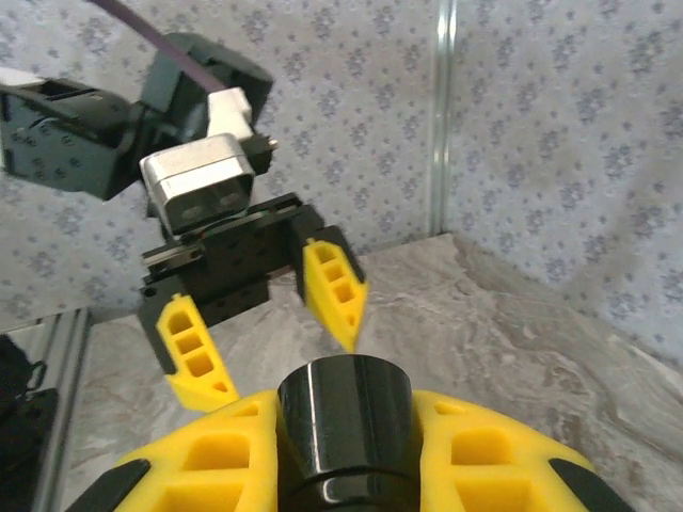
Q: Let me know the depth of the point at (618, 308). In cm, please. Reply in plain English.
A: The point at (618, 308) lies at roughly 59.7 cm from the camera.
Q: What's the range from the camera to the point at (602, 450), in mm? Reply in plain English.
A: Relative to the camera, the point at (602, 450) sits at a depth of 430 mm.
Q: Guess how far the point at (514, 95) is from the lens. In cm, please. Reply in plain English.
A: From where the picture was taken, the point at (514, 95) is about 68.5 cm away.
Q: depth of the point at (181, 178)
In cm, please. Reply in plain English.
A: The distance between the lens and the point at (181, 178) is 17.5 cm.
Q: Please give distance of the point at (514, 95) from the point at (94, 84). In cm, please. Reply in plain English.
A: The point at (94, 84) lies at a distance from the point at (514, 95) of about 65.5 cm.
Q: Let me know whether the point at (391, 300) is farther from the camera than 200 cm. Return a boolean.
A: false
